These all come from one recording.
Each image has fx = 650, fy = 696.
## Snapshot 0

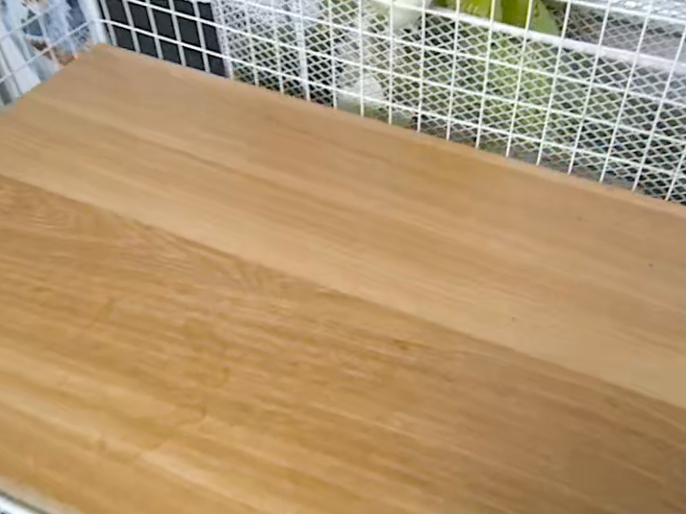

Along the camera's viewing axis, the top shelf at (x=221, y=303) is 21.6 cm out.
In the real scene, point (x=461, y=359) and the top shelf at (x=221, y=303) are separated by 8.0 cm, point to point.
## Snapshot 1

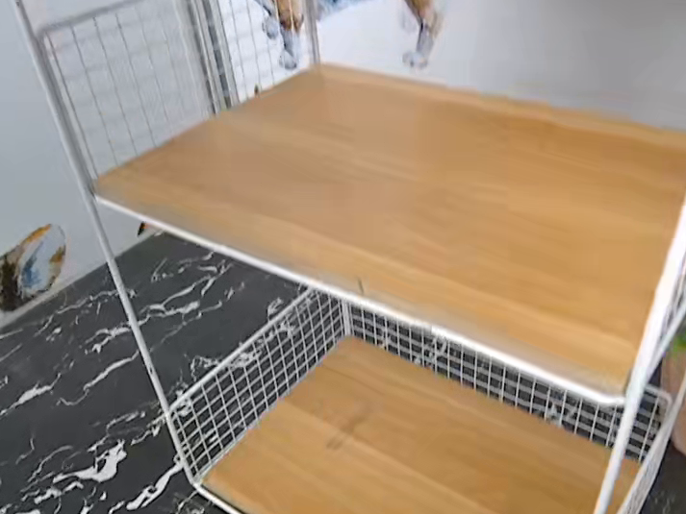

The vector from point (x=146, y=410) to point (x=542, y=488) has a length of 34.9 cm.
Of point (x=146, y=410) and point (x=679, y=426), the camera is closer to point (x=679, y=426).
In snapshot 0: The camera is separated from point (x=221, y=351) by 20.2 cm.
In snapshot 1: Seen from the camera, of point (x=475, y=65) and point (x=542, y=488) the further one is point (x=475, y=65).
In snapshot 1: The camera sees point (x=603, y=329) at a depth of 22.5 cm.
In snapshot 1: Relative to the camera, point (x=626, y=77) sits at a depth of 56.1 cm.
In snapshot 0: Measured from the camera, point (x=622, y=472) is 16.2 cm away.
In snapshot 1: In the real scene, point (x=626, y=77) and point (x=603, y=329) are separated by 40.4 cm, point to point.
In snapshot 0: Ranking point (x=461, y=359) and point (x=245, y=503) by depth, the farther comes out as point (x=461, y=359).
